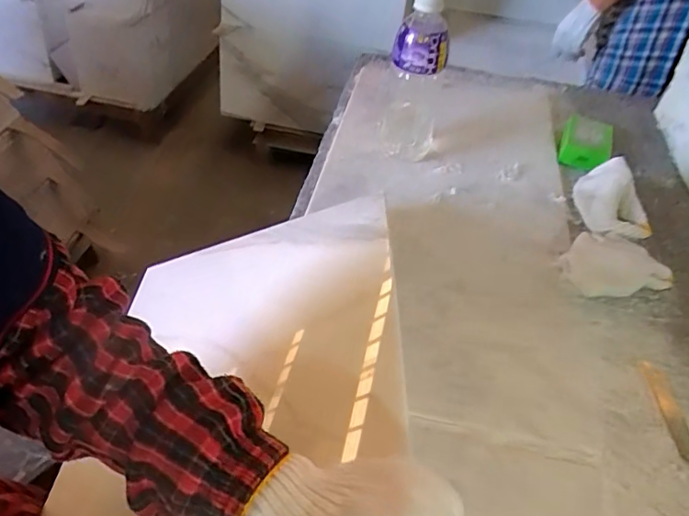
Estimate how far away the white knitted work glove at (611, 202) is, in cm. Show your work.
Endpoints: (614, 157), (643, 239)
Physical size ~ 10.2 cm
Size in the image = sqrt((643 - 614)**2 + (239 - 157)**2) = 87 px
Focal length ~ 520 px
Distance = focal length * physical size / size in the image = 520 * 10.2 / 87 = 61.0 cm
